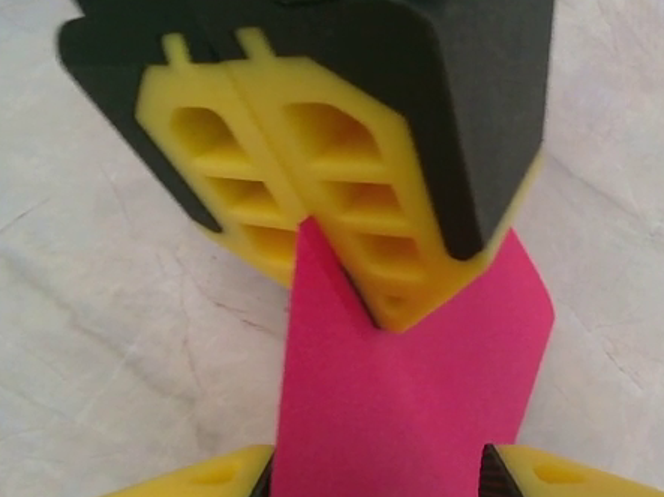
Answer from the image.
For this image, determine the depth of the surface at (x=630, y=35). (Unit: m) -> Maybe 0.328 m.
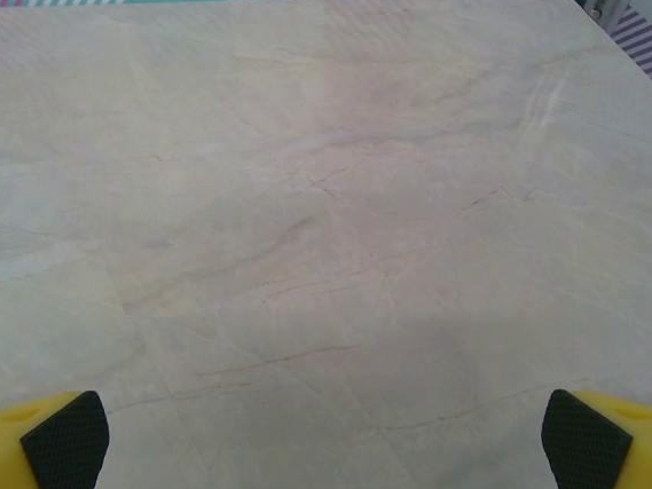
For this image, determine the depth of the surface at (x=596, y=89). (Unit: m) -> Maybe 0.295 m.
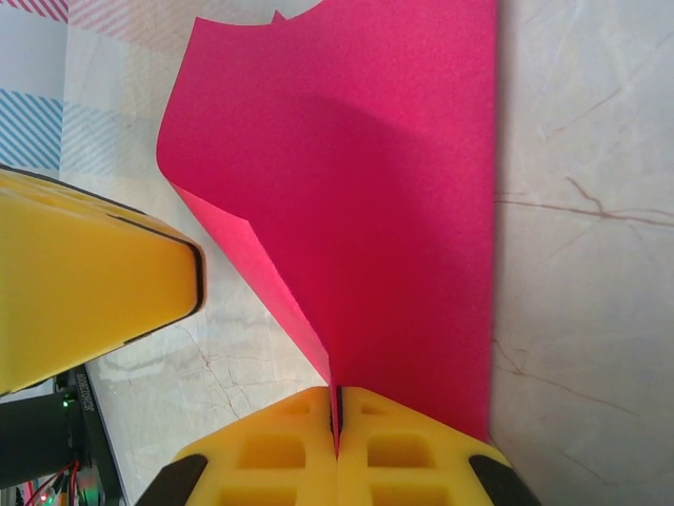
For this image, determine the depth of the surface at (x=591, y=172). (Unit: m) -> Maybe 0.062 m.
